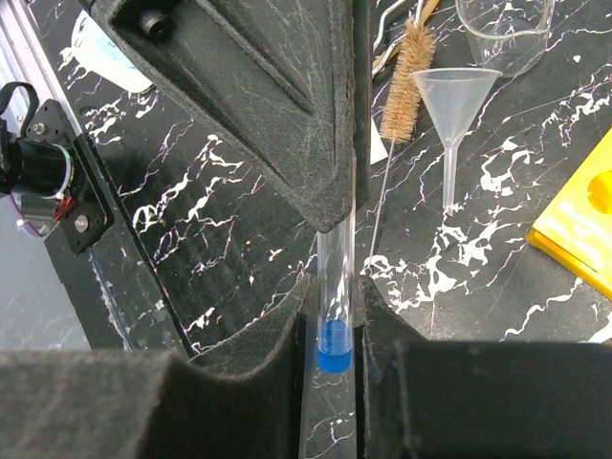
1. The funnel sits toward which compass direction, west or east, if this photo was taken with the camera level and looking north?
East
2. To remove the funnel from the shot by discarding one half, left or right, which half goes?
Right
